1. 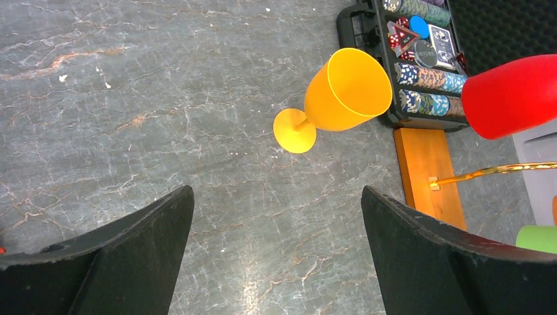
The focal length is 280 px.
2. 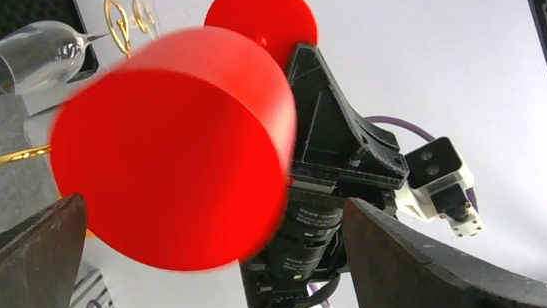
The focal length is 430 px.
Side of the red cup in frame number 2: left.
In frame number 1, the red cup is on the right.
